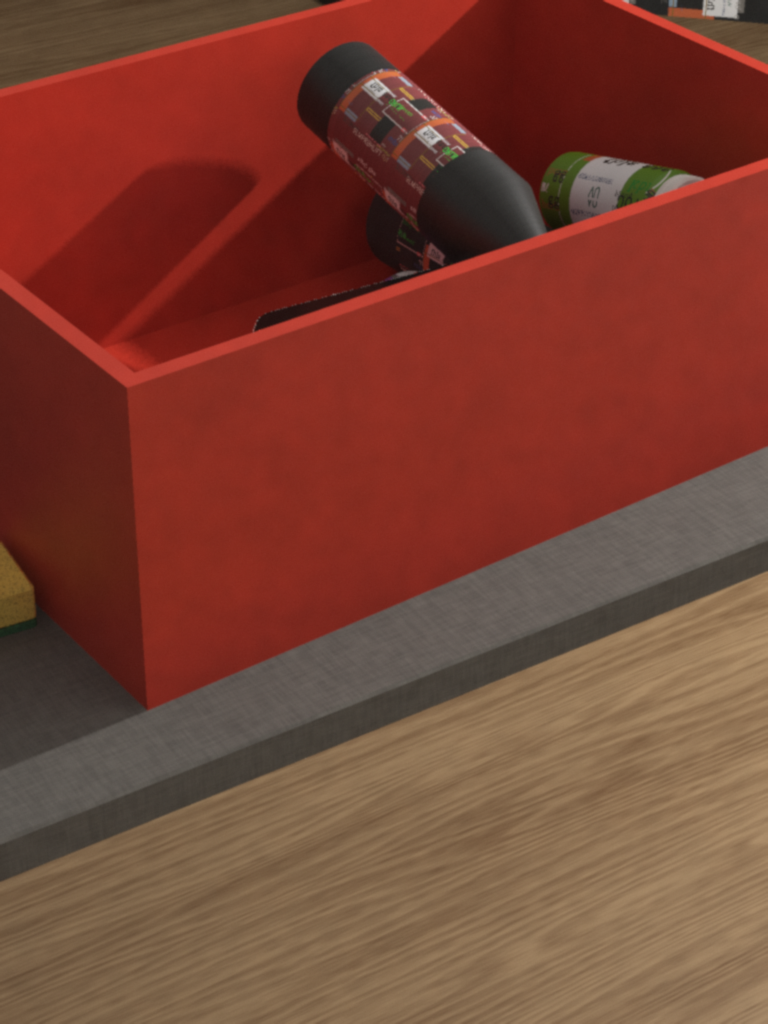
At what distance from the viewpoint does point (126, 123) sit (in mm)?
1627

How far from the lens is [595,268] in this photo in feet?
4.623

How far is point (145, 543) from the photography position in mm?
1286

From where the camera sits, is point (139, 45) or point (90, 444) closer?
point (90, 444)

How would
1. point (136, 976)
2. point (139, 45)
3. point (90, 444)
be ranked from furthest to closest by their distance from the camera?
point (139, 45), point (136, 976), point (90, 444)

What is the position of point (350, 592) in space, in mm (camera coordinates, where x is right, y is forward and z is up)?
(-21, 1408, -50)

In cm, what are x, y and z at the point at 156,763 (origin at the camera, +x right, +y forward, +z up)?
(-13.0, 130.7, -14.4)

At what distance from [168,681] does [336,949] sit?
104.0 centimetres

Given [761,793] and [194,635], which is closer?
[194,635]

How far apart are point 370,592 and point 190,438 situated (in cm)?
20.0

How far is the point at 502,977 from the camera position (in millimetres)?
2294

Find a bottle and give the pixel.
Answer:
[416,154]

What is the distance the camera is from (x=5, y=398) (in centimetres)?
136.9

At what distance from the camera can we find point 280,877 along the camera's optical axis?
241.4cm

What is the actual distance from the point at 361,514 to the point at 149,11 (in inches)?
130.09

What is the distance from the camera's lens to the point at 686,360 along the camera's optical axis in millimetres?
1503

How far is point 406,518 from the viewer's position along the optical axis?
1.408 meters

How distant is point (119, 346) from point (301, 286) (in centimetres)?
16.5
